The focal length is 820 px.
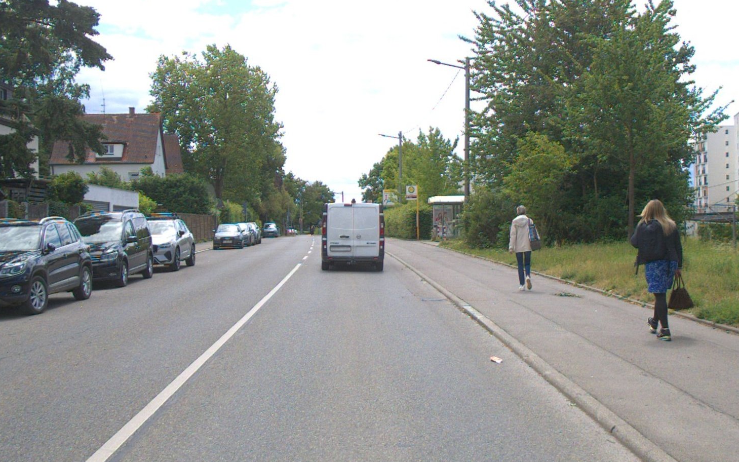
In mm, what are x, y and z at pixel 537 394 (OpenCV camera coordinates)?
(1491, 1385, 7274)

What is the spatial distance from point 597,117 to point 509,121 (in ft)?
25.9

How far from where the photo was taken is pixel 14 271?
1414cm

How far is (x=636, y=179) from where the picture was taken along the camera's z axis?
33207 millimetres

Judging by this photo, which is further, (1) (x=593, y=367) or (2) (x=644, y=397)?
(1) (x=593, y=367)

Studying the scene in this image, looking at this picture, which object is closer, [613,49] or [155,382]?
[155,382]

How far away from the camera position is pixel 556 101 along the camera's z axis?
1243 inches

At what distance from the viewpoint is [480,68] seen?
39.4m

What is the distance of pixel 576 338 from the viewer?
10227 mm

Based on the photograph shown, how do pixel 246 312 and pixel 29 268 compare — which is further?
pixel 29 268

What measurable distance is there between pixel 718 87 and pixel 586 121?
173 inches

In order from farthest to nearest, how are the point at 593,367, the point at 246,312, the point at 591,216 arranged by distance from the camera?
the point at 591,216, the point at 246,312, the point at 593,367

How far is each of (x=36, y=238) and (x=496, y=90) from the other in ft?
91.8

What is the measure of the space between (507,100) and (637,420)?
32.2m

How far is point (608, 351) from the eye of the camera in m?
9.24

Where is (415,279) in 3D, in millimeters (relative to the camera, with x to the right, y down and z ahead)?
(1182, 1186, 21021)

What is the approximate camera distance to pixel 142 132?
79929 millimetres

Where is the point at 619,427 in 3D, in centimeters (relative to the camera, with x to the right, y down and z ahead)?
(181, 135, 593)

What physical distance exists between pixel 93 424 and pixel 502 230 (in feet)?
101

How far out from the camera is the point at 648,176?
33140 millimetres

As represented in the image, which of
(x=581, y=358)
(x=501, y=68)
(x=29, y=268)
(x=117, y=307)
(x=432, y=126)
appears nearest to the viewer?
(x=581, y=358)

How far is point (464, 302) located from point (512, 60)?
85.8ft

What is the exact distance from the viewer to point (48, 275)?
1498 cm
